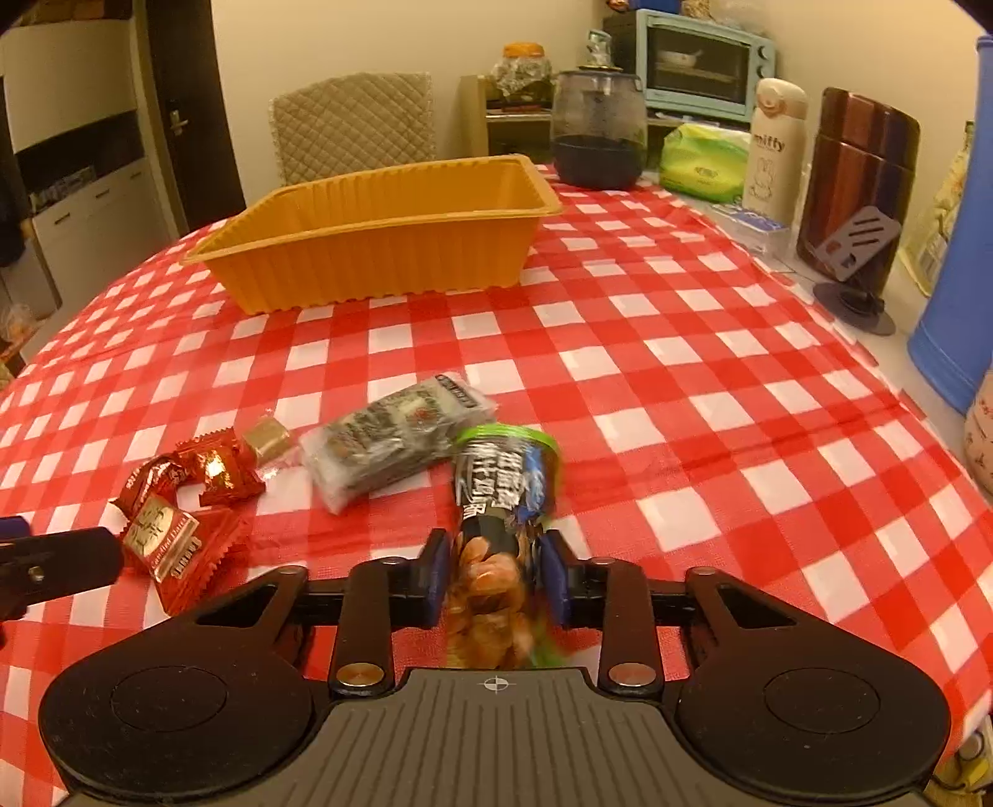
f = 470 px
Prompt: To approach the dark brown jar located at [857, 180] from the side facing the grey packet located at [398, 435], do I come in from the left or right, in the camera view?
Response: Left.

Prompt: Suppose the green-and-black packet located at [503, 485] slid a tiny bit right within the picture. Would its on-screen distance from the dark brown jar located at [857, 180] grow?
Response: No.

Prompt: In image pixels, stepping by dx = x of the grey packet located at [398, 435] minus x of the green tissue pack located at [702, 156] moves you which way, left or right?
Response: Left.

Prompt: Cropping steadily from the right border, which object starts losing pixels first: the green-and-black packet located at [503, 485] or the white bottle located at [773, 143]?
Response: The white bottle.

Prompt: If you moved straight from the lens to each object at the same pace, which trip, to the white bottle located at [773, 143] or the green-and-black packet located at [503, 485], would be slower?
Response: The white bottle.

